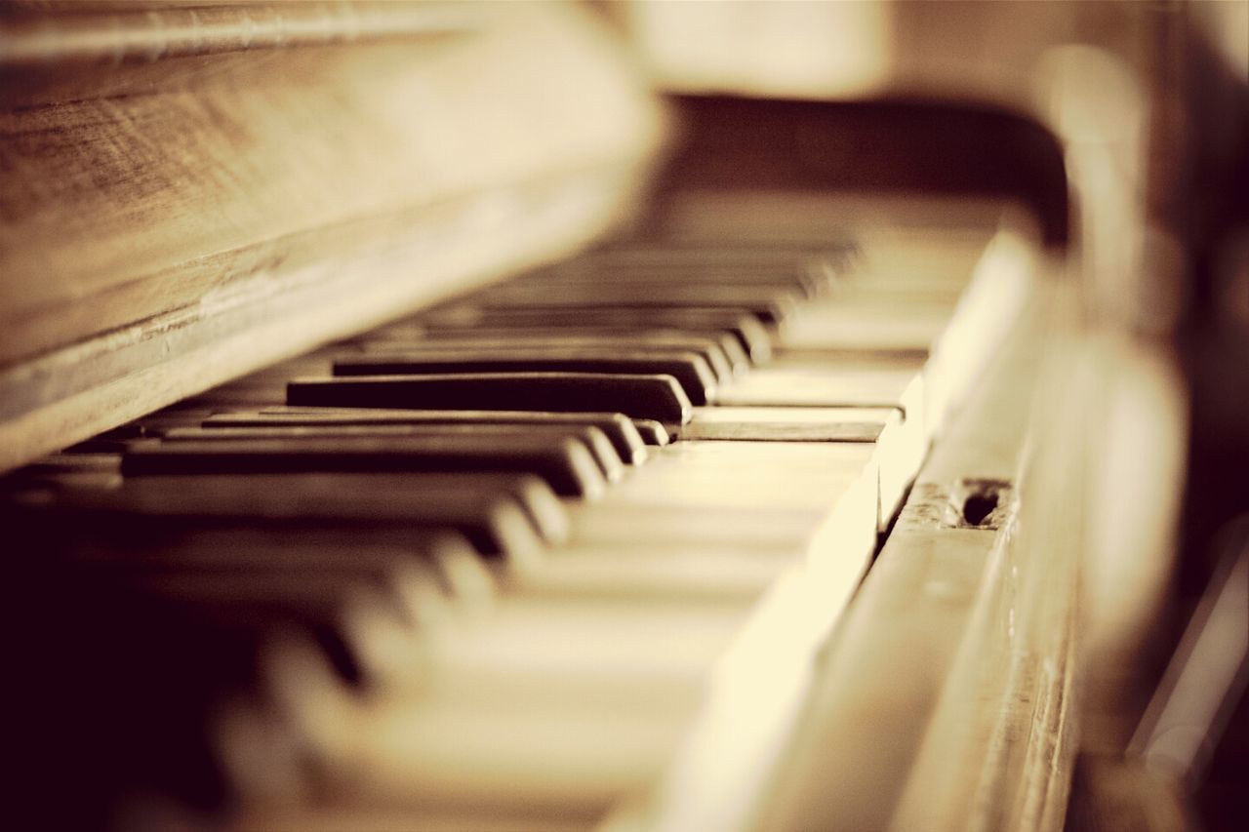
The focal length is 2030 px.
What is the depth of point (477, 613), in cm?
31.1
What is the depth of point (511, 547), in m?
0.330
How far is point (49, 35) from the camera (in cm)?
36.5
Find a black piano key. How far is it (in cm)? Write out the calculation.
Location: (328, 507)
Edges: (31, 499), (567, 519)
Apparent size = sqrt((567 - 31)^2 + (519 - 499)^2) = 536 px
True size: about 9.0 cm
Depth = focal length * true size / apparent size = 2030 * 9.0 / 536 = 34.1 cm
